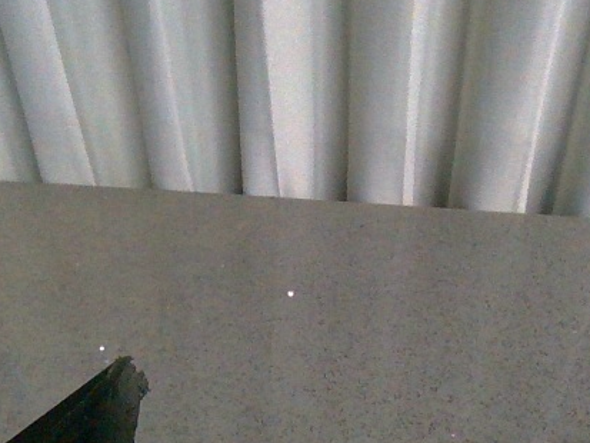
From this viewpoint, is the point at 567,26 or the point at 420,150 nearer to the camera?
the point at 567,26

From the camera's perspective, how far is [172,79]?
26.89 inches

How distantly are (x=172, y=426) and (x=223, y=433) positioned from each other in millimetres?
38

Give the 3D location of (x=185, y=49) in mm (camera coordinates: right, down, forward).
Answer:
(-125, -196, 671)

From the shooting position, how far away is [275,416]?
0.41 m

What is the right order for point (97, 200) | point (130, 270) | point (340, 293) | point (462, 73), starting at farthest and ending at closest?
point (97, 200)
point (462, 73)
point (130, 270)
point (340, 293)

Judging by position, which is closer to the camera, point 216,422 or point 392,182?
point 216,422

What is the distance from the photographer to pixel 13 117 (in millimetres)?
765

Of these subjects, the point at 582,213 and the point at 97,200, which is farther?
the point at 97,200

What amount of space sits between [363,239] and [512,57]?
25.0 cm

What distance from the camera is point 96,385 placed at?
89mm

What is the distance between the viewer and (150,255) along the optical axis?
624 millimetres

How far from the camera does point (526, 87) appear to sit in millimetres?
620

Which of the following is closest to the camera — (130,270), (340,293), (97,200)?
(340,293)

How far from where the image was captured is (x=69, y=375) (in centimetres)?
45.1

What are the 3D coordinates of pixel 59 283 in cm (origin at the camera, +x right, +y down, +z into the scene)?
(-23.5, 6.3, 57.4)

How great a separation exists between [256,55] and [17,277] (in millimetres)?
343

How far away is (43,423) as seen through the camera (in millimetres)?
80

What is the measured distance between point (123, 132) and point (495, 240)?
0.48 meters

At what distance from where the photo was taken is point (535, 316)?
0.51 metres

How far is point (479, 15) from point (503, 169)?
0.18m

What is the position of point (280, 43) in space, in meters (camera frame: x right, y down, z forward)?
(-0.015, -0.191, 0.630)

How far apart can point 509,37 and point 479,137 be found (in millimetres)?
115
